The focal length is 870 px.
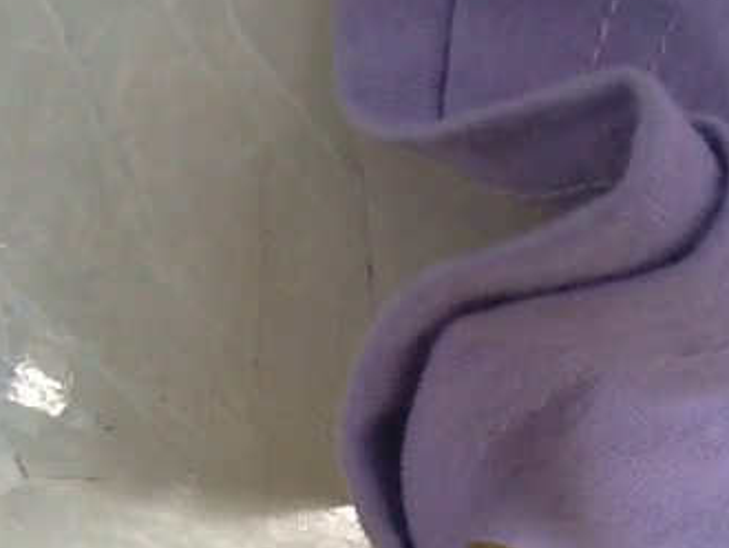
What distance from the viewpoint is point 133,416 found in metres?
0.097

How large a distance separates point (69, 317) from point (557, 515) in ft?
0.193

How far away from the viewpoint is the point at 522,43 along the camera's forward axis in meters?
0.084

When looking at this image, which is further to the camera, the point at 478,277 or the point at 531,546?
the point at 531,546

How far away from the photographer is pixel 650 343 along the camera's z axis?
0.089 metres

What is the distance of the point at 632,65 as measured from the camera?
0.278ft

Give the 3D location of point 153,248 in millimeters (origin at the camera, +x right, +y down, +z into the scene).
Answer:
(-21, -3, 91)

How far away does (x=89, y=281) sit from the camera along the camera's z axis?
0.299 feet

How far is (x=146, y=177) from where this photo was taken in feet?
0.289

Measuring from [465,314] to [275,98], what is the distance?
28 millimetres

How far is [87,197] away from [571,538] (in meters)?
0.066

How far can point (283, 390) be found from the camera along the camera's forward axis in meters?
0.097

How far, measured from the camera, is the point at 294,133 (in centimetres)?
8.8

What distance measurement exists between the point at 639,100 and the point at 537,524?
51 mm

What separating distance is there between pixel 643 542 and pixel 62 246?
0.245 feet

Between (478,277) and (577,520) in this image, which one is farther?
(577,520)

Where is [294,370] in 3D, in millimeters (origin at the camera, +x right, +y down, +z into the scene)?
(-7, 11, 97)

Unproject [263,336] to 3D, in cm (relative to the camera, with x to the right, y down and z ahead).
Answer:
(-1.1, 0.7, 9.5)

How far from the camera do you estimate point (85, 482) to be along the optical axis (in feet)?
0.325
